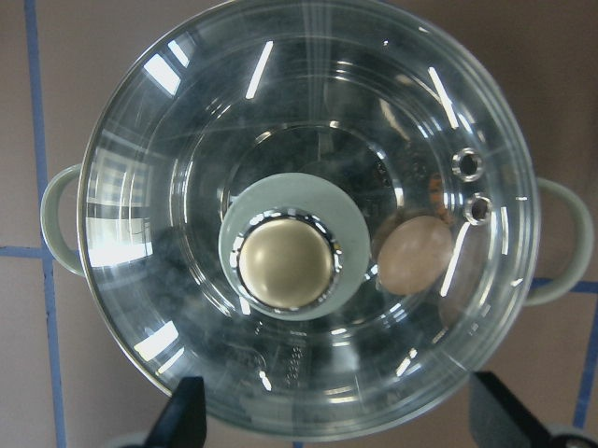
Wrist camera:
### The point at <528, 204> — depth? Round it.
Estimated at 22 cm.

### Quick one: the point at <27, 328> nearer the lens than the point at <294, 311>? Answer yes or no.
No.

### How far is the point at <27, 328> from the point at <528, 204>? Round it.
I'd say 44 cm.

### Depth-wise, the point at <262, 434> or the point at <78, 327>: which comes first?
It's the point at <262, 434>.

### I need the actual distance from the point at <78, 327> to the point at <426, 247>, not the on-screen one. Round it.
Roughly 33 cm.

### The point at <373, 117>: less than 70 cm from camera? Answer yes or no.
Yes.

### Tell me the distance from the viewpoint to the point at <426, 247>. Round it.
28 cm.

